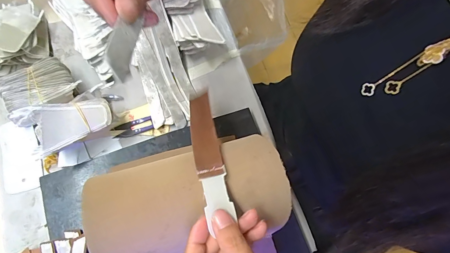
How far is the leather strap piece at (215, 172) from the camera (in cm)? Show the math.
Edges: (204, 91), (233, 219)
Physical span: about 13.0 cm
Apparent span = sqrt((233 - 204)^2 + (219 - 91)^2) = 131 px
Focal length: about 280 px
Distance from the camera = focal length * physical span / apparent span = 280 * 13.0 / 131 = 27.8 cm
